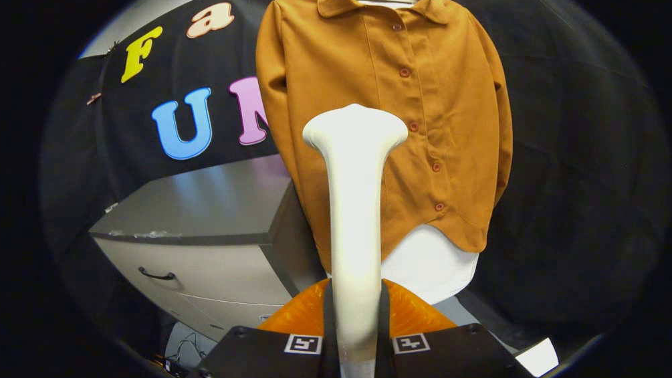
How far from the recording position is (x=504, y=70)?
50.2 cm

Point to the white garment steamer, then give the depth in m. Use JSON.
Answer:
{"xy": [354, 206], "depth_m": 0.130}

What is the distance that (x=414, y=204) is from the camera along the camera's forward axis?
1.161 ft

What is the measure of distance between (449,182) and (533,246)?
0.559 m

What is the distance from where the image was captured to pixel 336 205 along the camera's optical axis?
5.30 inches

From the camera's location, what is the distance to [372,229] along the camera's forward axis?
128 mm

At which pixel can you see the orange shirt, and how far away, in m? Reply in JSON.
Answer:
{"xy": [387, 106], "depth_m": 0.305}

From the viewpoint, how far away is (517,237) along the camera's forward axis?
579 millimetres

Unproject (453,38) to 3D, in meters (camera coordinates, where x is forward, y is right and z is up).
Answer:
(0.248, 0.194, 0.303)

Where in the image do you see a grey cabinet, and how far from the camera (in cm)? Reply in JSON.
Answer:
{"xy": [206, 239], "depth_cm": 20.9}

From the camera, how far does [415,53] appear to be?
26.8cm

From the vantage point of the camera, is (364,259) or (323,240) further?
(323,240)

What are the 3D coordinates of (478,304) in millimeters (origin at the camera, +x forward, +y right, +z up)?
(761, 679, -659)

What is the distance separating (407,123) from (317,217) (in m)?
0.225

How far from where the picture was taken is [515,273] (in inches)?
22.44

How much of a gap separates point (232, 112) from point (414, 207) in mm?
789

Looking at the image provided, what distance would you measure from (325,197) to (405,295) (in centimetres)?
24.5

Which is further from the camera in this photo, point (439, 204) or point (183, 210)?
point (439, 204)

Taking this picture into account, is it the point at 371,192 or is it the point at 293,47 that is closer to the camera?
the point at 371,192

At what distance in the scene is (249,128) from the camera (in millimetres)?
809
